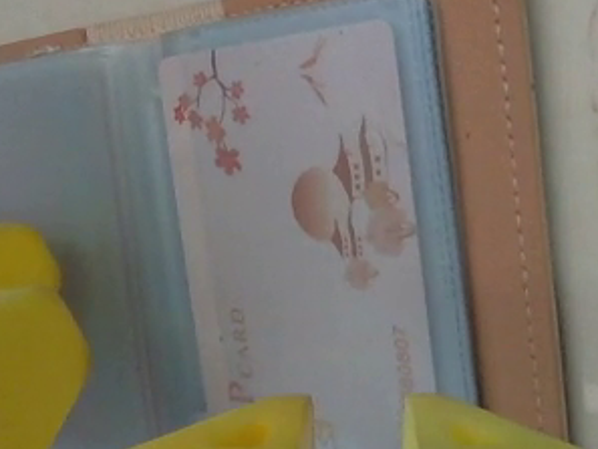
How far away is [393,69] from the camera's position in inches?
5.01

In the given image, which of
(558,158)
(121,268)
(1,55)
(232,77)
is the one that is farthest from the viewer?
(1,55)

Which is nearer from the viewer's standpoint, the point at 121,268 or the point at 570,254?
the point at 570,254

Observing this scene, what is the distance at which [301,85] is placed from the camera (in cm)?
13.9

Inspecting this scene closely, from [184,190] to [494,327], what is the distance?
0.067 m

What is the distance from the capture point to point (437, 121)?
0.125 m

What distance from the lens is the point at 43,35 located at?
190 millimetres

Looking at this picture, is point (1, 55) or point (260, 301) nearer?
point (260, 301)

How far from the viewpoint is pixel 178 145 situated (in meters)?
0.158

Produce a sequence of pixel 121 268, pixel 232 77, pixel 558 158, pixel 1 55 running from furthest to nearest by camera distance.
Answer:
pixel 1 55 > pixel 121 268 > pixel 232 77 > pixel 558 158

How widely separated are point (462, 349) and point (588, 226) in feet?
0.095

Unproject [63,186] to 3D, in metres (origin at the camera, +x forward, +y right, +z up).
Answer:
(0.183, -0.053, 0.009)

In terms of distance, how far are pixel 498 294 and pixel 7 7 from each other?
0.141m

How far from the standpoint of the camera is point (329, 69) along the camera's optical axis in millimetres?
134

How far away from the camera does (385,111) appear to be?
0.130 m

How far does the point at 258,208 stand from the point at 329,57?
0.033m

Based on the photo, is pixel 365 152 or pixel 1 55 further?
pixel 1 55

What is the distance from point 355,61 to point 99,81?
0.216 feet

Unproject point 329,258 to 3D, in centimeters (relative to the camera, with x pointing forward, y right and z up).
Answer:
(14.3, 0.6, -0.6)

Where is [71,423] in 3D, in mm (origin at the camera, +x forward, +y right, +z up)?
(194, -53, -46)

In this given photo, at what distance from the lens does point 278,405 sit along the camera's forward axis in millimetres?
88

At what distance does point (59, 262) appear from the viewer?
0.187m
